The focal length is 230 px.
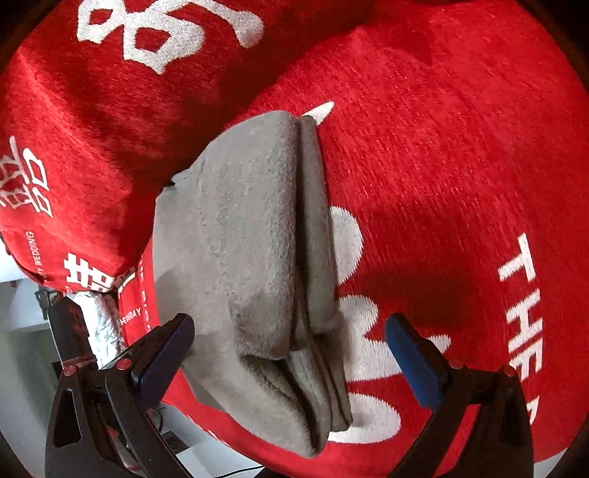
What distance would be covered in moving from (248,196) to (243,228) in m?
0.022

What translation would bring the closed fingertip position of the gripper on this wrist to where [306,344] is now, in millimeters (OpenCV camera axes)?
(10, 21, 1)

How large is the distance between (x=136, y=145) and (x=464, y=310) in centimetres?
32.4

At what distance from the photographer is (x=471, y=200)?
4.19 inches

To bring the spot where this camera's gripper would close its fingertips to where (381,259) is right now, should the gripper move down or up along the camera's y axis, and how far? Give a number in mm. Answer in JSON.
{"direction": "up", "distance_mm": 31}

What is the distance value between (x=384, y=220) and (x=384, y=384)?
11.4 centimetres

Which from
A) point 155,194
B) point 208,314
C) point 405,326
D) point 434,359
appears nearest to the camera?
point 434,359

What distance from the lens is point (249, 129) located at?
158mm

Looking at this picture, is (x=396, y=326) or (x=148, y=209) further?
(x=148, y=209)

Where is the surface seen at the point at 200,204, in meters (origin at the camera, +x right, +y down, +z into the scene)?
(-0.079, -0.040, 0.188)

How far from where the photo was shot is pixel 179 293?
0.206 metres

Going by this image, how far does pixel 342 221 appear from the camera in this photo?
0.506ft

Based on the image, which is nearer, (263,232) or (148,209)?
(263,232)

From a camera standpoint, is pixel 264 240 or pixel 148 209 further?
pixel 148 209

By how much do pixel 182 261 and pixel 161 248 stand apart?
0.056m

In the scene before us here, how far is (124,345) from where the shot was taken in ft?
2.473

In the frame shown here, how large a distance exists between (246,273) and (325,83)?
0.174m

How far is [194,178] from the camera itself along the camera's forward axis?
8.78 inches

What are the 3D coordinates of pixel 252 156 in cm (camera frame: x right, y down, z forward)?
(-2.6, -6.6, 14.9)

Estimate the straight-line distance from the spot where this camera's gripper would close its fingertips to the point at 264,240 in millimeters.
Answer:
45

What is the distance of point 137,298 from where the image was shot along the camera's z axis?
609mm

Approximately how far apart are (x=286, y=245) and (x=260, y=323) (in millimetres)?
47

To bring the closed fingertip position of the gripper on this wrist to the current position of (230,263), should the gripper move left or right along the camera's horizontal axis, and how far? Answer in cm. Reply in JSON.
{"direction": "left", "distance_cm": 4.2}

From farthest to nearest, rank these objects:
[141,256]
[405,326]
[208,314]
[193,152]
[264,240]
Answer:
[141,256] > [193,152] > [208,314] > [264,240] > [405,326]

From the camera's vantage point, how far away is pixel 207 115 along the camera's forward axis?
7.58 inches

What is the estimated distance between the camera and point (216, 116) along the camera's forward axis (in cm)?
20.0

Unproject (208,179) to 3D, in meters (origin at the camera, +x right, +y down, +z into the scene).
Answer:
(-0.071, -0.062, 0.183)
